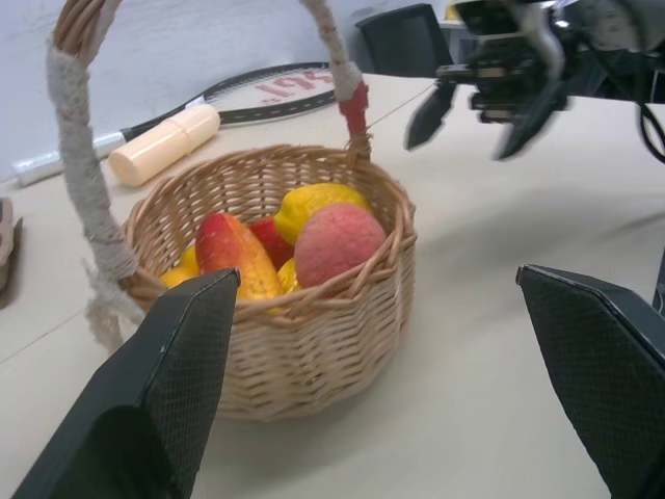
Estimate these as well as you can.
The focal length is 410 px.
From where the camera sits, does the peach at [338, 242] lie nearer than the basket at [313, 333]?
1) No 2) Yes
1

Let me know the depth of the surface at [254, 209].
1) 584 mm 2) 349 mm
2

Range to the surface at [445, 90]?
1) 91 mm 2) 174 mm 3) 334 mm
3

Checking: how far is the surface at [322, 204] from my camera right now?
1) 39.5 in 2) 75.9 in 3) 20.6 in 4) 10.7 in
4

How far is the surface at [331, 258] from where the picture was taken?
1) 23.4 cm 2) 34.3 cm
1

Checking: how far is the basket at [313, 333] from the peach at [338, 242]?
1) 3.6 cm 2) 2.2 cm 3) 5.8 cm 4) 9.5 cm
3

